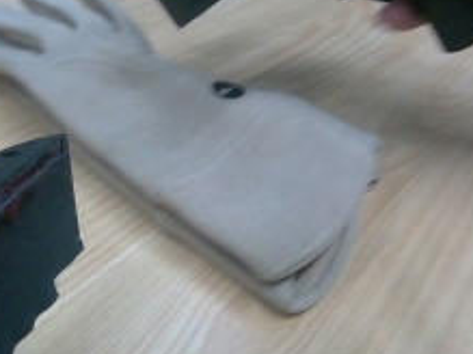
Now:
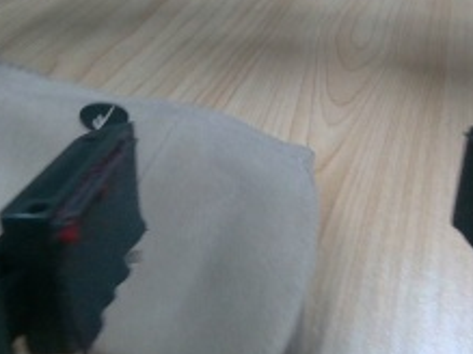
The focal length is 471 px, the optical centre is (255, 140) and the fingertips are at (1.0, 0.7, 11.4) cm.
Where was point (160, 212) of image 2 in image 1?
[252, 151]
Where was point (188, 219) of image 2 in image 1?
[272, 159]
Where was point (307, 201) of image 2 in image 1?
[365, 163]
